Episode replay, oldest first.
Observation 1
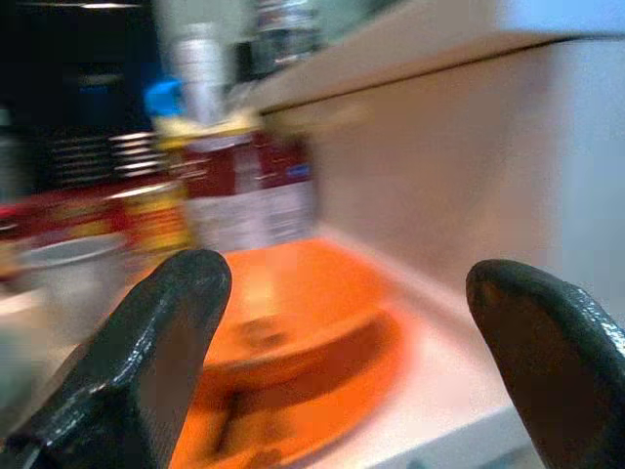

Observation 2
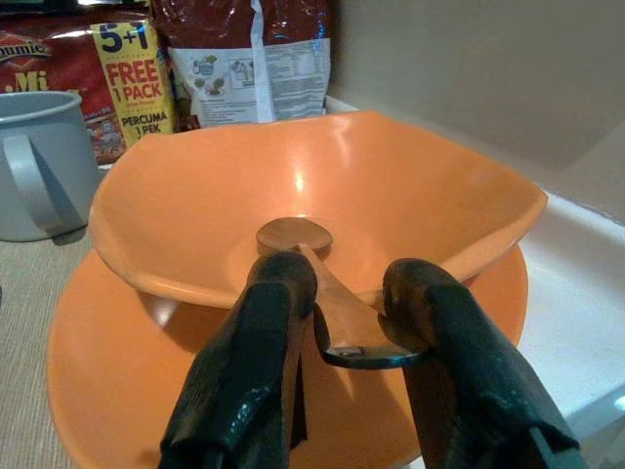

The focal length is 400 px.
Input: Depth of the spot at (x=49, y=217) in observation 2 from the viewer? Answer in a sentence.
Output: Seen from the camera, the spot at (x=49, y=217) in observation 2 lies at a depth of 23.1 cm.
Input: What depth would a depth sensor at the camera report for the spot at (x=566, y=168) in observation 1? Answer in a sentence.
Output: The z-distance from the camera to the spot at (x=566, y=168) in observation 1 is 21.4 cm.
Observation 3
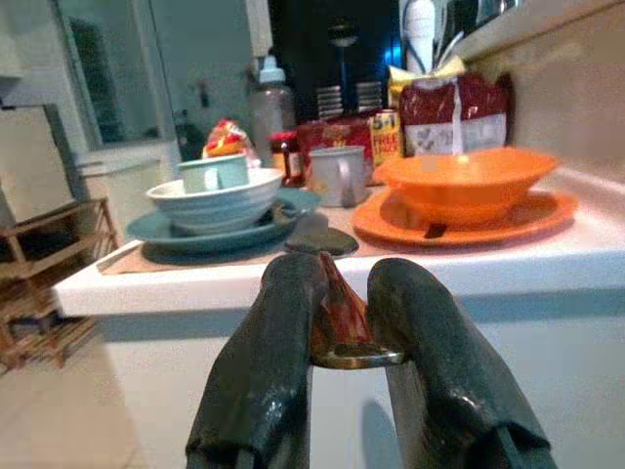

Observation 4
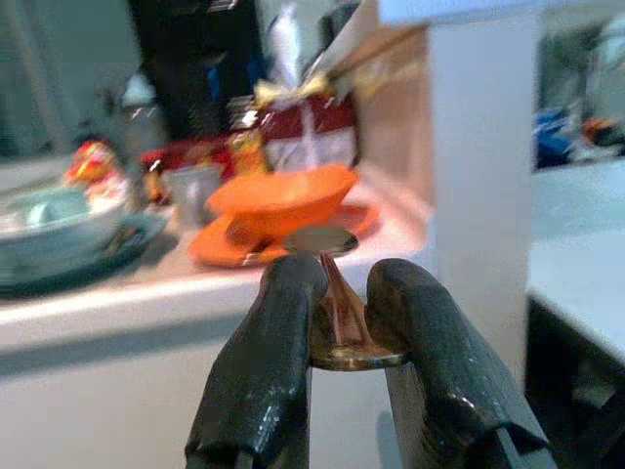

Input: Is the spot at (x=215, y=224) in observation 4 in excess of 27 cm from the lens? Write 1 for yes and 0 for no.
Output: 1
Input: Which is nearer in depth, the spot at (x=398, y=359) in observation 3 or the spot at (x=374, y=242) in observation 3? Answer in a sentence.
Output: Between the spot at (x=398, y=359) in observation 3 and the spot at (x=374, y=242) in observation 3, the lens is nearest to the spot at (x=398, y=359) in observation 3.
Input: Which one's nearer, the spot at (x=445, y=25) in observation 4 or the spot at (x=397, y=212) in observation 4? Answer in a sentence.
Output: Of the spot at (x=397, y=212) in observation 4 and the spot at (x=445, y=25) in observation 4, the one nearer the lens is the spot at (x=445, y=25) in observation 4.
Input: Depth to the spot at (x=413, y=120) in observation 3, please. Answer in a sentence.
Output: The distance between the camera and the spot at (x=413, y=120) in observation 3 comes out to 63.7 cm.
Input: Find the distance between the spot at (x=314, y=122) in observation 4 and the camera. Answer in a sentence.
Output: From where the picture was taken, the spot at (x=314, y=122) in observation 4 is about 67.3 cm away.
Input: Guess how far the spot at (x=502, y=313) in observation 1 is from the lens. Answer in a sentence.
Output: The spot at (x=502, y=313) in observation 1 has a depth from the camera of 8.7 cm.
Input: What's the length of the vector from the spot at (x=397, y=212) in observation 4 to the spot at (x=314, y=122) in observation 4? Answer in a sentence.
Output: The vector from the spot at (x=397, y=212) in observation 4 to the spot at (x=314, y=122) in observation 4 has a length of 27.3 cm.
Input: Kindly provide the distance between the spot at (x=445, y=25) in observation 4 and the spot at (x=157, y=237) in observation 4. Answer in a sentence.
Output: The spot at (x=157, y=237) in observation 4 lies at a distance from the spot at (x=445, y=25) in observation 4 of about 44.1 cm.
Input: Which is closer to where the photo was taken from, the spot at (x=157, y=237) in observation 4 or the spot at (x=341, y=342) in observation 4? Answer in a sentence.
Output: Comparing the spot at (x=157, y=237) in observation 4 and the spot at (x=341, y=342) in observation 4, the smaller distance from the camera belongs to the spot at (x=341, y=342) in observation 4.
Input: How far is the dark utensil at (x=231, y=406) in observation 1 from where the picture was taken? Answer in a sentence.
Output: The distance between the lens and the dark utensil at (x=231, y=406) in observation 1 is 24.6 cm.
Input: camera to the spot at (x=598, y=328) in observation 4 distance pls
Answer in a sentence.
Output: Looking through the camera, the spot at (x=598, y=328) in observation 4 is about 35.7 cm away.
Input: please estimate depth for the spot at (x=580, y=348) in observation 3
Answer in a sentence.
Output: From where the picture was taken, the spot at (x=580, y=348) in observation 3 is about 35.9 cm away.
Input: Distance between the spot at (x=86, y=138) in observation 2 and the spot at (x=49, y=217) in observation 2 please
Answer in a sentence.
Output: A string stretched from the spot at (x=86, y=138) in observation 2 to the spot at (x=49, y=217) in observation 2 would measure 6.2 cm.
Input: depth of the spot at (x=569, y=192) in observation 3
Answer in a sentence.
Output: Looking through the camera, the spot at (x=569, y=192) in observation 3 is about 45.5 cm away.
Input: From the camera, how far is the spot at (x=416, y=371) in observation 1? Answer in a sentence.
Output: The distance between the lens and the spot at (x=416, y=371) in observation 1 is 27.4 cm.
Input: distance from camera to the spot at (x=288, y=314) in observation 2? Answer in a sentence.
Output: The spot at (x=288, y=314) in observation 2 has a depth from the camera of 7.1 cm.
